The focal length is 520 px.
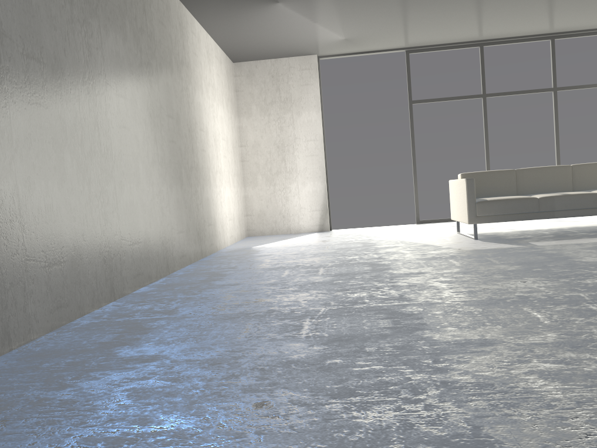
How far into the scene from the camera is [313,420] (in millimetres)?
1294

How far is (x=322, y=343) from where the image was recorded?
6.41 feet

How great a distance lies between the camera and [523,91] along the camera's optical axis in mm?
7280

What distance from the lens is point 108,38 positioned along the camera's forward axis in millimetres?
3350

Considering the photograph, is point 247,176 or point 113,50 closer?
point 113,50

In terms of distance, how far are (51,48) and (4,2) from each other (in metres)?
0.37

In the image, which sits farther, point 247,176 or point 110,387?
point 247,176

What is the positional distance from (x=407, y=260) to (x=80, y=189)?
2.35 meters

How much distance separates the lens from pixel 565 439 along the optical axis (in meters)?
1.11

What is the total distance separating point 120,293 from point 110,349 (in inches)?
47.9

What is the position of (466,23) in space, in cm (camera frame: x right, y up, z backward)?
(207, 247, -641)

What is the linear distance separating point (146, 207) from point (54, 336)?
5.07ft

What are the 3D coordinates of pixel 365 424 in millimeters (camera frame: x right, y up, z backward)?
(161, -482, -1250)

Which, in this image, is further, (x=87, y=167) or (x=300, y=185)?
(x=300, y=185)

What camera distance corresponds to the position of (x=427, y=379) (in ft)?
4.97

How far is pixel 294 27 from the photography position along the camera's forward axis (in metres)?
6.08

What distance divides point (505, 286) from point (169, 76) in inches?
129

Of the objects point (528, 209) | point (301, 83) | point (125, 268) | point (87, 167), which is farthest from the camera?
point (301, 83)

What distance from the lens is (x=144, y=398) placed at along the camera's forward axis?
1.53 meters

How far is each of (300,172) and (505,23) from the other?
3.26m

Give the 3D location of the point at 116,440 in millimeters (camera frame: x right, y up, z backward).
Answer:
(-443, -527, -1266)

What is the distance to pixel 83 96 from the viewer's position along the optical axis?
296 centimetres

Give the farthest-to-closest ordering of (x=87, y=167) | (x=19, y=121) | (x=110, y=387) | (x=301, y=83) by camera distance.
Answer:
1. (x=301, y=83)
2. (x=87, y=167)
3. (x=19, y=121)
4. (x=110, y=387)
